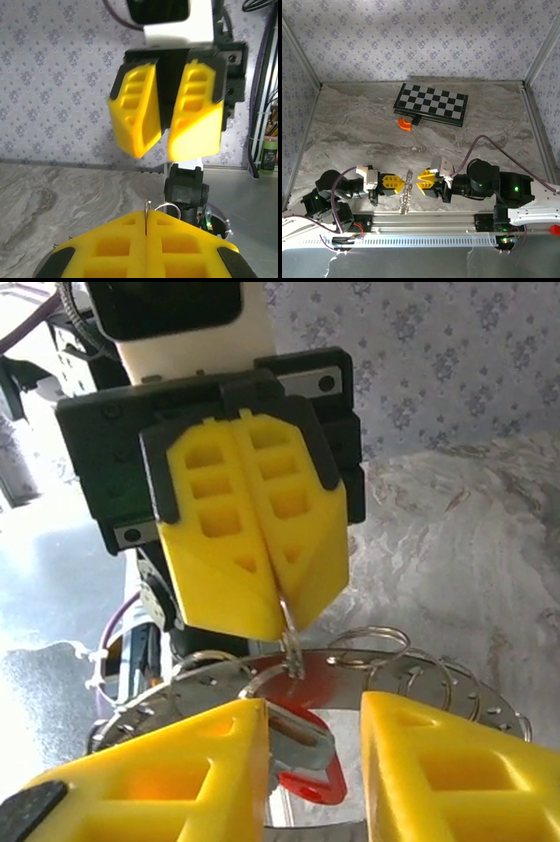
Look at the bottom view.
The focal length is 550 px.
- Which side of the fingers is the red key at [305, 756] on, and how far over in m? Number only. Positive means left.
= 0.002
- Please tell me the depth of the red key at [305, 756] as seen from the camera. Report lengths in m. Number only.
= 0.128
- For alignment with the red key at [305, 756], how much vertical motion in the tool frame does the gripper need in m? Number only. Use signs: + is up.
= -0.034
